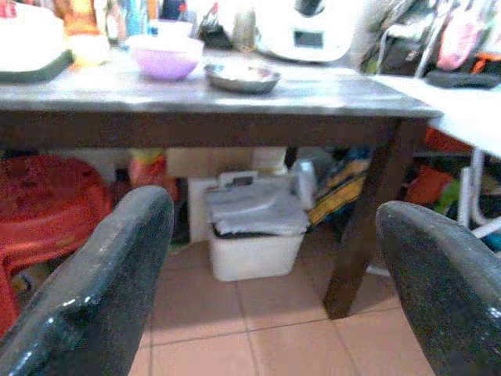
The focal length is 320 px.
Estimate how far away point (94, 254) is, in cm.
6.4
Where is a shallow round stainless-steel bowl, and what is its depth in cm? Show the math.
Position in the image: (247, 81)
Edges: (206, 76), (277, 81)
Span in the image = √((277 - 206)² + (81 - 76)²) = 71 px
Actual span ≈ 13.0 cm
Depth = focal length · actual span / span in the image = 320 · 13.0 / 71 = 58.6 cm
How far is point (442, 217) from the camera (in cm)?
8.3
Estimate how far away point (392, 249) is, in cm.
9.3
